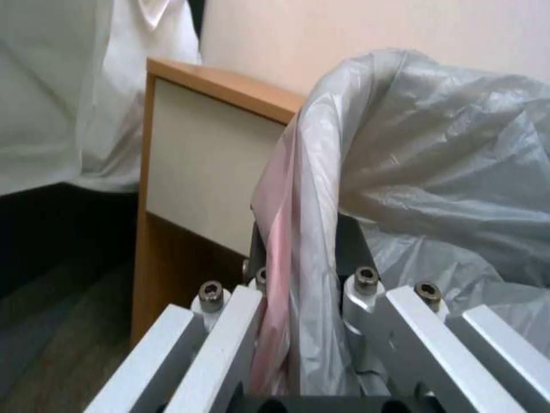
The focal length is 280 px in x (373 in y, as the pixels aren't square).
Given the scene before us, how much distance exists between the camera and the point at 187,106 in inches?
14.09

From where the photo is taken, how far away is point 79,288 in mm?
592

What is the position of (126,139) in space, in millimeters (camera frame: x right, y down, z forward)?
(-227, -78, 425)

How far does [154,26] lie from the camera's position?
1.480 feet

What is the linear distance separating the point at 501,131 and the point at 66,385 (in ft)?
2.05

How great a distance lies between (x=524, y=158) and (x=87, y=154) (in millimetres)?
434

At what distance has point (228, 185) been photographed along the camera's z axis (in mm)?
369

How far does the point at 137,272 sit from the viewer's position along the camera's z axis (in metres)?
0.45

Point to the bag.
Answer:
[309,229]

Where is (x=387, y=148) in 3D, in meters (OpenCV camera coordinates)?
(0.049, -0.019, 0.122)

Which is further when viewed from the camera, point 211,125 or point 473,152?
point 211,125

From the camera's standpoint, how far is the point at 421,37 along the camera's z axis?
1.844 ft

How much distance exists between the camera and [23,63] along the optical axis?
215 mm

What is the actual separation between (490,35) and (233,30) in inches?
20.70

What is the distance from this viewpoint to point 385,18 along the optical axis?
569 millimetres

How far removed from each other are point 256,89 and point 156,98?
141 millimetres

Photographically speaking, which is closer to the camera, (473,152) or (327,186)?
(327,186)

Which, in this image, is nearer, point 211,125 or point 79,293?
point 211,125
